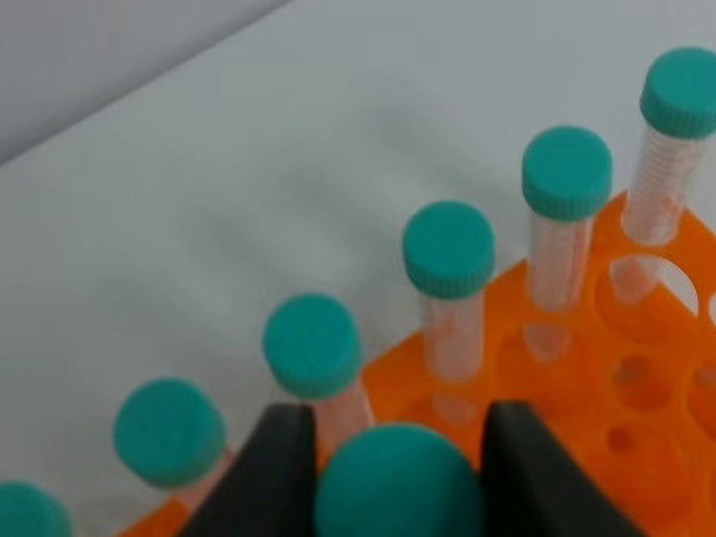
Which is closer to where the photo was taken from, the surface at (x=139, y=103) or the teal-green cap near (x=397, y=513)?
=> the teal-green cap near (x=397, y=513)
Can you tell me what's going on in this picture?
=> A dark two-fingered gripper is at a teal-capped tube, with a row of similar capped tubes in an orange rack on a pale surface behind it.
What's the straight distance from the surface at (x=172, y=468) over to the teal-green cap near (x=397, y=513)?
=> 3.4 inches
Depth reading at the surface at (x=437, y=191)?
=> 13.9 inches
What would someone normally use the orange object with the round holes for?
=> Holding tubes upright
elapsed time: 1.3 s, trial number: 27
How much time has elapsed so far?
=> 1.3 s
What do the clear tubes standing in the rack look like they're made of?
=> Clear plastic
